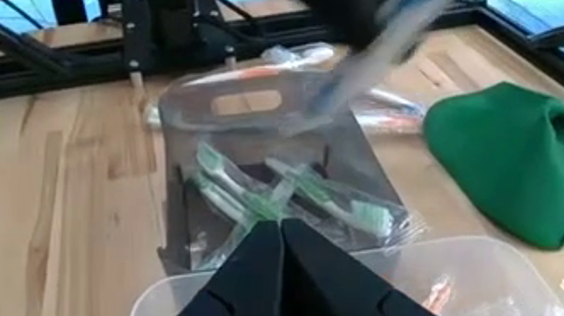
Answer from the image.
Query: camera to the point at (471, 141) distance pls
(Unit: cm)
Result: 46.2 centimeters
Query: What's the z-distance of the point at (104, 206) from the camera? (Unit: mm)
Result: 437 millimeters
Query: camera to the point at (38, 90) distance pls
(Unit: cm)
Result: 58.8 centimeters
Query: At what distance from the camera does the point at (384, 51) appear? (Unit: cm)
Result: 16.1 centimeters
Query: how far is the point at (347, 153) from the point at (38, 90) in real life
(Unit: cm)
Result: 35.5 centimeters
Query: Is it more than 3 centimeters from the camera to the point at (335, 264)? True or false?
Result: True
